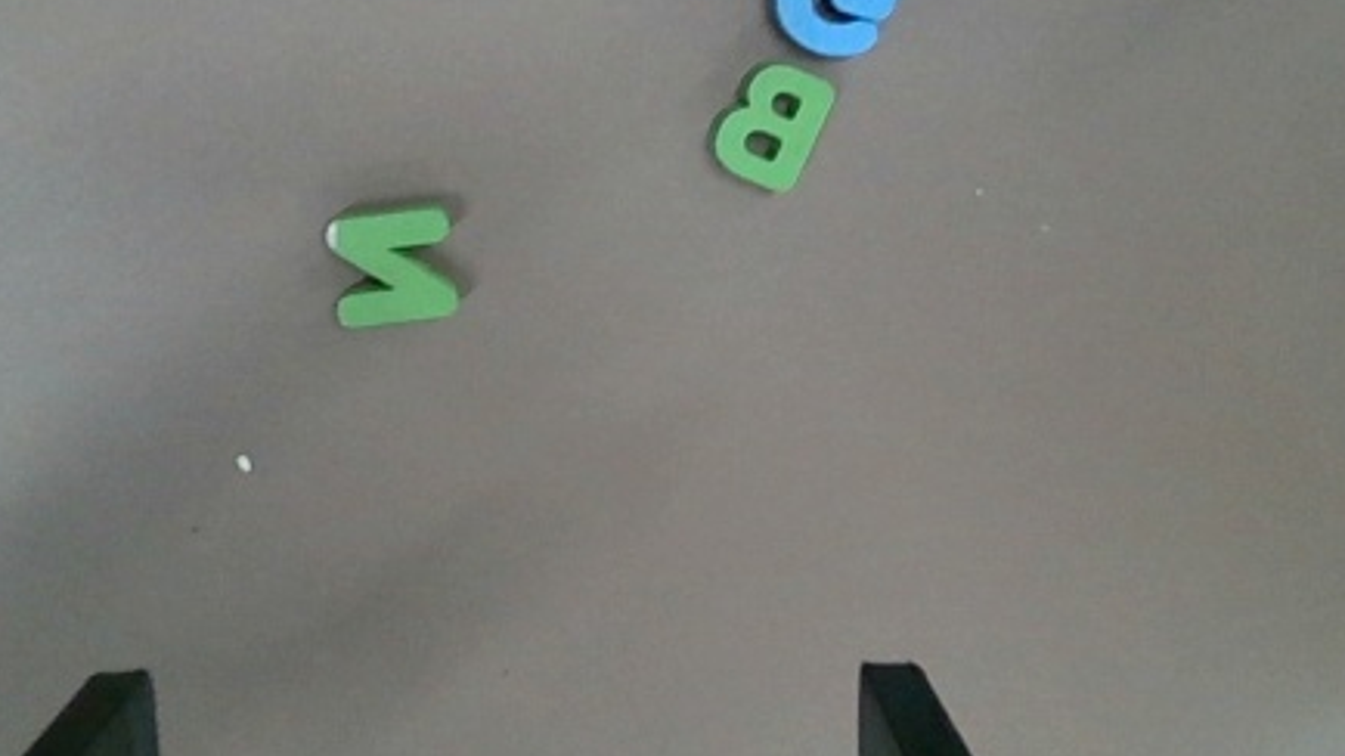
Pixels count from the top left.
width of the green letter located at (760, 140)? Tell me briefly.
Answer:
Around 23 mm, I'd say.
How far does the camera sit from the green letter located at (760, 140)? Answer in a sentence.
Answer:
That's 318 mm.
